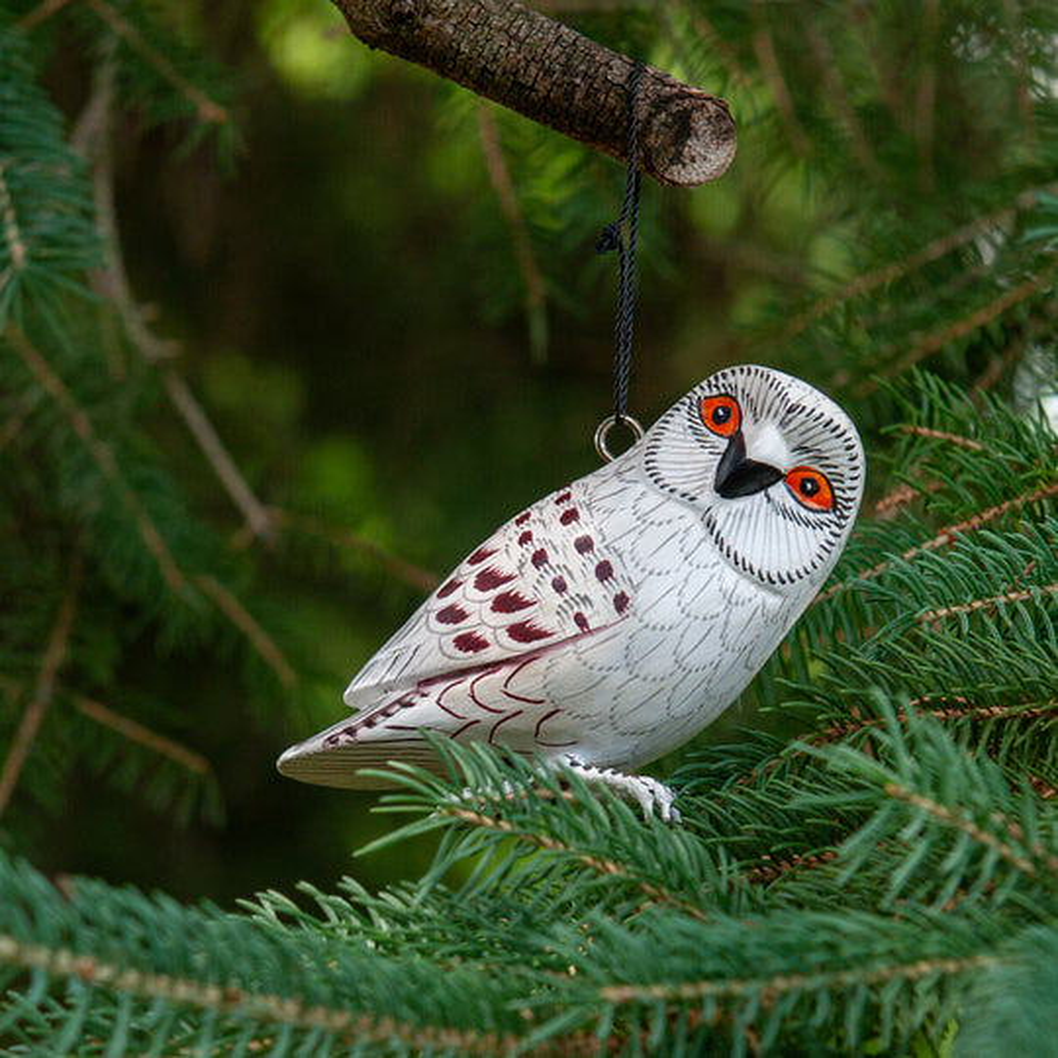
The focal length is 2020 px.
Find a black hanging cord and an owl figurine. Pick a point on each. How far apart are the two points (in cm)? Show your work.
Black hanging cord: pixel (624, 247), depth ≈ 35.0 cm
Owl figurine: pixel (620, 598), depth ≈ 31.8 cm
Offset across the image ≈ 6.0 cm
Depth offset = 35.0 - 31.8 = 3.2 cm
Distance = √(offset across the image² + depth offset²) = √(6.0² + 3.2²) = 6.8 cm
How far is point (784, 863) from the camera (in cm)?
29.8
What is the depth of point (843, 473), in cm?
32.4
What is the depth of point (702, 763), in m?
0.343
